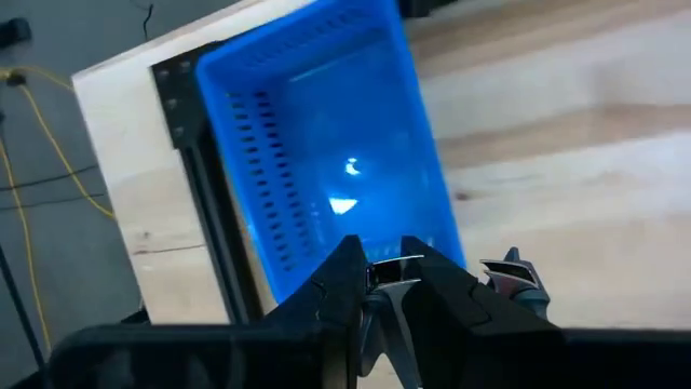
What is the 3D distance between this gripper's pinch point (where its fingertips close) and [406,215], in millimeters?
133

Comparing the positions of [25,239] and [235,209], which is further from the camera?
[25,239]

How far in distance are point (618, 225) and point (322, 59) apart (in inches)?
8.15

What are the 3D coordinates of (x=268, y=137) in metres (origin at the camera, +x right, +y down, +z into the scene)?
(-0.056, -0.042, 0.244)

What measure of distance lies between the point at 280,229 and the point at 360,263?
15.6 cm

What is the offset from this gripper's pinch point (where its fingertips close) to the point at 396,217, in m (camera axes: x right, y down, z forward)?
(0.023, -0.006, 0.132)

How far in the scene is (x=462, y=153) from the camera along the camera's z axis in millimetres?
223

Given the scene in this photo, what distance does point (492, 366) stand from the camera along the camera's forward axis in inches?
1.89

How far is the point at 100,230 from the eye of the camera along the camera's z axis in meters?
1.619

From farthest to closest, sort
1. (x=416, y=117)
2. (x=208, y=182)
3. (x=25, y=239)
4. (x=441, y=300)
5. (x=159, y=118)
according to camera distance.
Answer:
(x=25, y=239), (x=159, y=118), (x=208, y=182), (x=416, y=117), (x=441, y=300)

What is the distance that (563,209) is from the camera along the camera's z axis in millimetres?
211

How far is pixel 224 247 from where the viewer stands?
273mm

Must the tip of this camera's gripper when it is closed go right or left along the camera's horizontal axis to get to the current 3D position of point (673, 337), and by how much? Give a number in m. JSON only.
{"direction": "right", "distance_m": 0.022}

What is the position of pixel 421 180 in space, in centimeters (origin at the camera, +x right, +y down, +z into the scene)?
(4.8, -1.2, 23.1)

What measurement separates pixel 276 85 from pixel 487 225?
172mm

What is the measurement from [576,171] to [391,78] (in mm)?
124

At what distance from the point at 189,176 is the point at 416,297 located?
0.235 meters

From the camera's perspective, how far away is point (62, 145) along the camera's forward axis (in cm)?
158.7

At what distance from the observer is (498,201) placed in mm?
222

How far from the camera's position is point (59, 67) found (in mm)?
1492

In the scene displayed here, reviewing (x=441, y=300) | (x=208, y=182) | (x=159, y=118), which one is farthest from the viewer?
(x=159, y=118)

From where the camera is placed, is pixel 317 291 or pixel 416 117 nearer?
pixel 317 291

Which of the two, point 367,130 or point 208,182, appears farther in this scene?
point 208,182

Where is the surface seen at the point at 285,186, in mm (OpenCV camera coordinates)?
(-46, -9, 254)

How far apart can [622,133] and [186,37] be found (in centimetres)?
30.2

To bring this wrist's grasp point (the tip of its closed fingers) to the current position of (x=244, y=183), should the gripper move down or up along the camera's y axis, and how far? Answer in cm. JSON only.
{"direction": "up", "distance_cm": 2.9}

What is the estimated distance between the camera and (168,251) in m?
0.320
